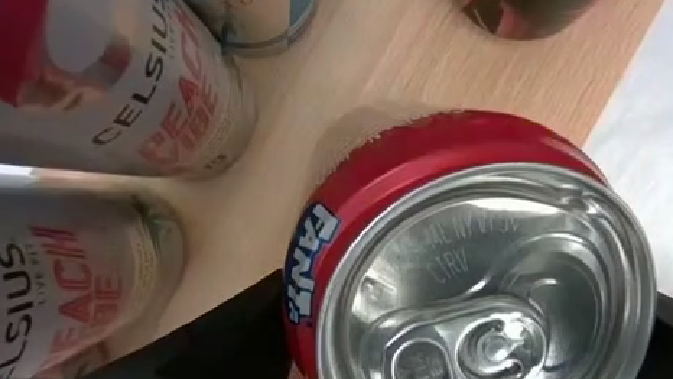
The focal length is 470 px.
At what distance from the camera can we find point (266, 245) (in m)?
0.197

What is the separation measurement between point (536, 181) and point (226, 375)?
54mm

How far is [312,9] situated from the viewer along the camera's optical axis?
18.8 centimetres

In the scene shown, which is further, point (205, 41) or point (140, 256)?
point (140, 256)

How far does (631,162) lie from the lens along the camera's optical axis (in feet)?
1.100

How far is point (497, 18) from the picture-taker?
173mm

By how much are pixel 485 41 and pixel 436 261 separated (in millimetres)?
152

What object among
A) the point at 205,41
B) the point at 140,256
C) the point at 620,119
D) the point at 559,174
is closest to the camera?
the point at 559,174

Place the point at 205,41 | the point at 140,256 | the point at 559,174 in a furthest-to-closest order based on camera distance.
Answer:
the point at 140,256, the point at 205,41, the point at 559,174

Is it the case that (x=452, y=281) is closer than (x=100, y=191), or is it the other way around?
(x=452, y=281)

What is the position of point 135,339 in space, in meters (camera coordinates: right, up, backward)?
(-0.082, -0.061, -0.199)

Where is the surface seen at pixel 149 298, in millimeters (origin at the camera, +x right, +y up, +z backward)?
(-62, -36, -161)

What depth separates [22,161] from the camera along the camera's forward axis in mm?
95

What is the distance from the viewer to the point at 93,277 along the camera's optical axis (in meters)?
0.124

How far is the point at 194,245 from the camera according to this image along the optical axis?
19.7cm

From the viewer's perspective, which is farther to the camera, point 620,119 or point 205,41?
point 620,119

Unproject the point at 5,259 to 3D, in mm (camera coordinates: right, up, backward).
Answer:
(-64, -14, -97)

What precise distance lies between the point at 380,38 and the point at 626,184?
253 millimetres

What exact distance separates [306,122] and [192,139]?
66mm

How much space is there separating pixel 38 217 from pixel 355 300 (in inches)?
3.25

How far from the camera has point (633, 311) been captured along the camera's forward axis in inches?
2.69

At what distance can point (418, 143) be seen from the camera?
0.074m

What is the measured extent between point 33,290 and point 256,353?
0.177 feet
